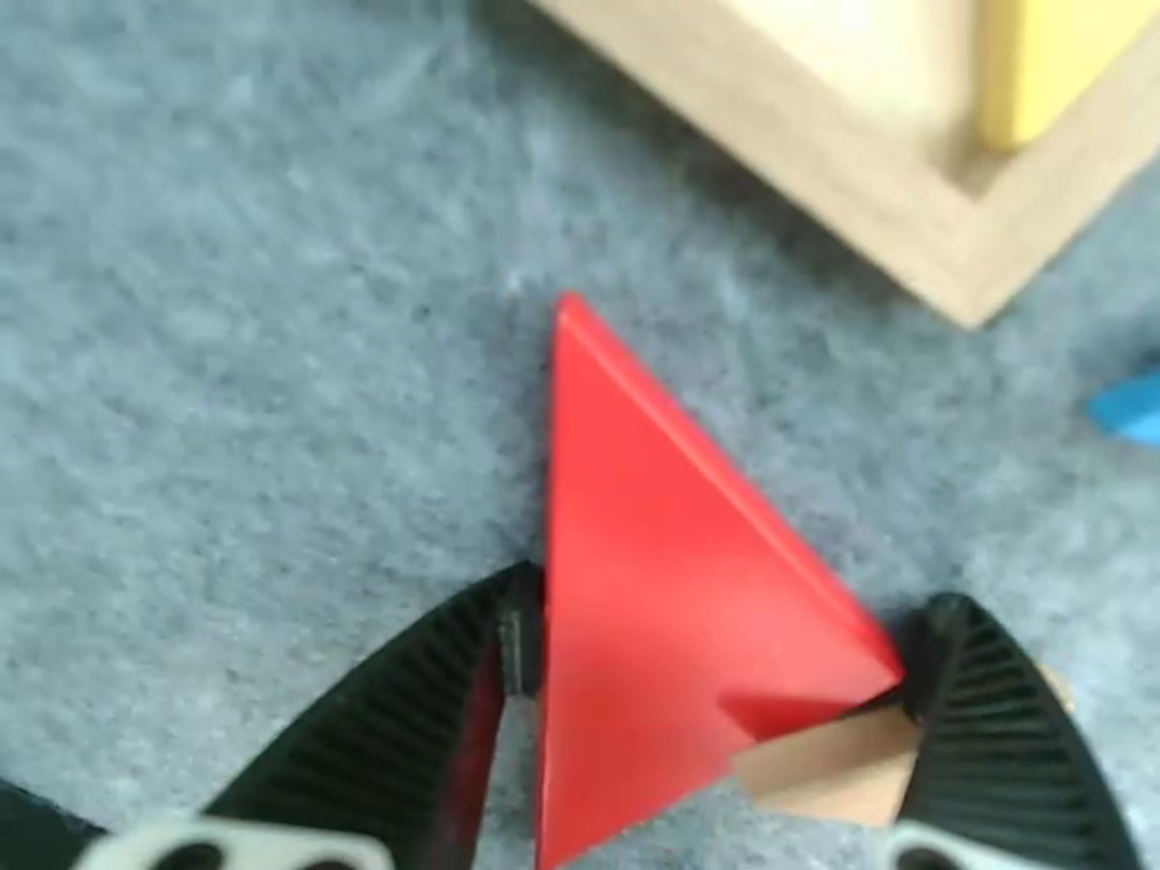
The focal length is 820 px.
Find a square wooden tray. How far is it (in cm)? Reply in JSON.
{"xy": [879, 173], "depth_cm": 6.6}
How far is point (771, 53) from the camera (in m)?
0.06
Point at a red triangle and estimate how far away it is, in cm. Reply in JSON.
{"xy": [707, 638], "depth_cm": 10.1}
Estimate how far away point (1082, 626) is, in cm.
10.7
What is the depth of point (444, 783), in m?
0.08
